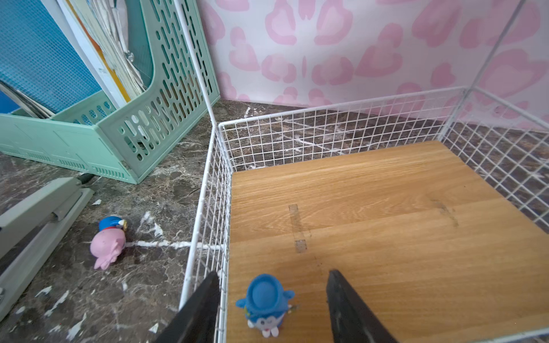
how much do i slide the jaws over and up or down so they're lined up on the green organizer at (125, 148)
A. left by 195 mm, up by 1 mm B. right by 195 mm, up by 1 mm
A.
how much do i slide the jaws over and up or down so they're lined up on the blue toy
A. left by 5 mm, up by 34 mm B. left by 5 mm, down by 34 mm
B.
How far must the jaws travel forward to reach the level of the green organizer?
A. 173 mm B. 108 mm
A.
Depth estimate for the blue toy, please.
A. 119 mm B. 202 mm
A.
